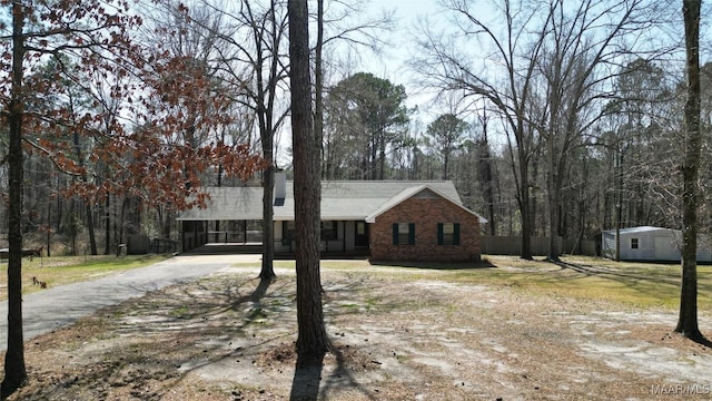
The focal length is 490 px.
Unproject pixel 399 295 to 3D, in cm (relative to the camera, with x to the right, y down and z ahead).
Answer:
(118, 255, 1319)

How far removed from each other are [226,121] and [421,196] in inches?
754

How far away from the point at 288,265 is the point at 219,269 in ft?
10.3

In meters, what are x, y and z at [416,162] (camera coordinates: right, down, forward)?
(6.49, -4.11, 52.62)

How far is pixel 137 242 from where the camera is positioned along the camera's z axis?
30266 millimetres

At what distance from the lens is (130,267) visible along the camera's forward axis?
832 inches

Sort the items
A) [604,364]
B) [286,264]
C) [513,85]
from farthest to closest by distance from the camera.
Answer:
[513,85] > [286,264] > [604,364]

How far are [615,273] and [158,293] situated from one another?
17.9 m

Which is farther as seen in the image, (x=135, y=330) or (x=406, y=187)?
(x=406, y=187)

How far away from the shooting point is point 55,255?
35.2 m

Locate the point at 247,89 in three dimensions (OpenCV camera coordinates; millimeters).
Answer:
(-3377, -3447, 15305)

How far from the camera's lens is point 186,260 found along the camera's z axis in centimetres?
2434

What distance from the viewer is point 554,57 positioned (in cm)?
2655

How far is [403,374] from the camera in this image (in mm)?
6156

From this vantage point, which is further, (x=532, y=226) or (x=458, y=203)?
(x=532, y=226)

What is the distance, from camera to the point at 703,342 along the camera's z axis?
787 centimetres

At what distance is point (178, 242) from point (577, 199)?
33263mm

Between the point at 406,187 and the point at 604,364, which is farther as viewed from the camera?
the point at 406,187

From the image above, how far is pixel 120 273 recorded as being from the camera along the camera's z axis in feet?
61.8

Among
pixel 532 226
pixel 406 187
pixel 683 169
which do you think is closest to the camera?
pixel 683 169

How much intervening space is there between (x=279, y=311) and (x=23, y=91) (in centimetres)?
692

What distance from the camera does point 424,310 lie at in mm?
10953

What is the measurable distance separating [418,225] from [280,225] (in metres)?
8.29
